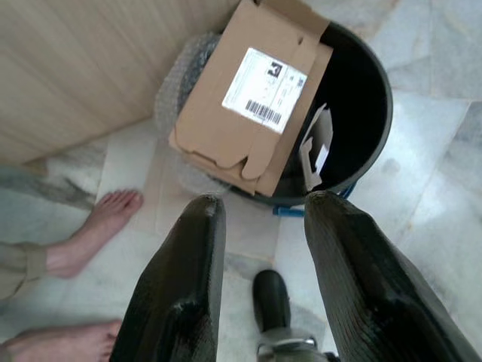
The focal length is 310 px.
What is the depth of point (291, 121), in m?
0.432
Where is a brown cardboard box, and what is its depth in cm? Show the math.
Location: (268, 56)
Edges: (206, 66), (307, 112)
Size in pixels = sqrt((307 - 206)^2 + (112 - 66)^2) = 111 px
Physical size: about 15.7 cm
Depth = focal length * physical size / size in pixels = 310 * 15.7 / 111 = 43.8 cm
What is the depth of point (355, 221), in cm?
7.3
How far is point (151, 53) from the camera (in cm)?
49.4
